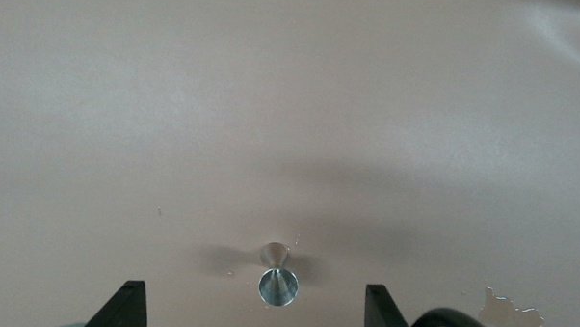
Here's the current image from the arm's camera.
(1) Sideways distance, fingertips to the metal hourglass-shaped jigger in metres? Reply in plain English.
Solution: Lining my fingers up with the metal hourglass-shaped jigger takes a sideways move of 0.008 m right.
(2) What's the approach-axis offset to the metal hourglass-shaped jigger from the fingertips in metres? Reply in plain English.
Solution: Depth-wise, along the approach, the metal hourglass-shaped jigger lies in front of the fingers by 0.300 m.
